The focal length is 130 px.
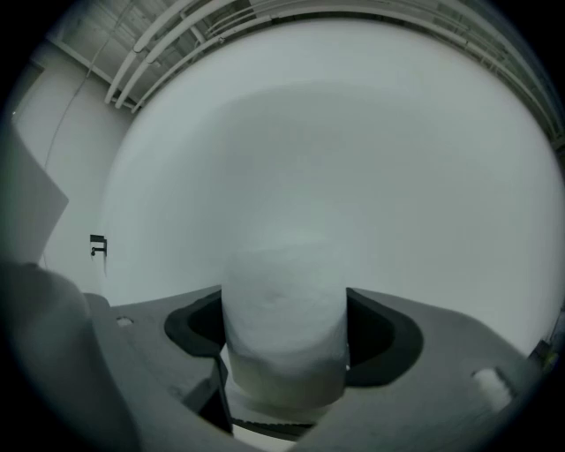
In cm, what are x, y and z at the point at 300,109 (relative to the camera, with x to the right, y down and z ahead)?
(2.6, -18.0, 17.3)

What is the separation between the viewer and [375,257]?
124mm

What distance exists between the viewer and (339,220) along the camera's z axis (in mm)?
138

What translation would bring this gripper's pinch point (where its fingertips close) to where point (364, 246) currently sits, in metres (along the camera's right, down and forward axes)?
(0.092, -0.028, 0.022)

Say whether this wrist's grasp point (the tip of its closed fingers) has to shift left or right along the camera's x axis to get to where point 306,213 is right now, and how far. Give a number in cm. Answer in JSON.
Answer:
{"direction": "right", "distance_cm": 3.3}

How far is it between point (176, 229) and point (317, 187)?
0.240 meters

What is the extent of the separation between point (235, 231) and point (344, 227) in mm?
132

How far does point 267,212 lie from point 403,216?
0.523ft

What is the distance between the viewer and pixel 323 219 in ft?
0.469

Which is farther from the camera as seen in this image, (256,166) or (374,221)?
(256,166)

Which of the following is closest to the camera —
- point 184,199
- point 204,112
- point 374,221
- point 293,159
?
point 374,221

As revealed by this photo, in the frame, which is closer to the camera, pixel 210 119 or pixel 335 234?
pixel 335 234

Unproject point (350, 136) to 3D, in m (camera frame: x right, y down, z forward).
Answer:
(0.088, -0.116, 0.148)

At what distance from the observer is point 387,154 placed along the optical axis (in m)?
0.134

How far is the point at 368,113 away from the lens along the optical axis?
14.6 centimetres

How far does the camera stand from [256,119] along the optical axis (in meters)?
0.191

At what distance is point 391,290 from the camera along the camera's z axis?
0.114 metres

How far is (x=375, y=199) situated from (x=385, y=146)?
0.256 feet

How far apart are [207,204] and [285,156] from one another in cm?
13.5

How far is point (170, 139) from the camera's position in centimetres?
26.5

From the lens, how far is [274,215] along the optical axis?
15.7 cm

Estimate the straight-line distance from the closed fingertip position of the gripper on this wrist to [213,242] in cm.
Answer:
11.7

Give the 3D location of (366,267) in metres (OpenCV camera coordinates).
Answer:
(0.088, 0.047, 0.125)

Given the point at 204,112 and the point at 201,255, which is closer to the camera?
the point at 201,255

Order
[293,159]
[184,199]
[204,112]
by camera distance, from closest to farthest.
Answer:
[293,159]
[184,199]
[204,112]

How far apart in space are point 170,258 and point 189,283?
65mm
